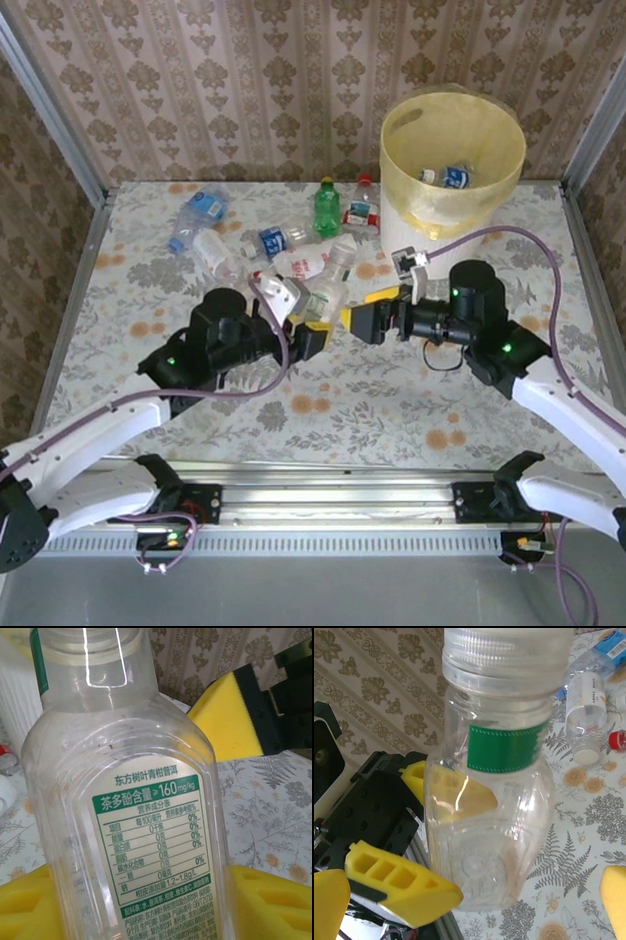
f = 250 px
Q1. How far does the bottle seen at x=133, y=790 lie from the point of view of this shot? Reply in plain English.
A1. The camera is 63 mm from the bottle seen at x=133, y=790.

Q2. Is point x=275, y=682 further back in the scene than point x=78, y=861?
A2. yep

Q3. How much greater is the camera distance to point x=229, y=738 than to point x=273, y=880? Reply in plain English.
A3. My estimate is 81 mm.

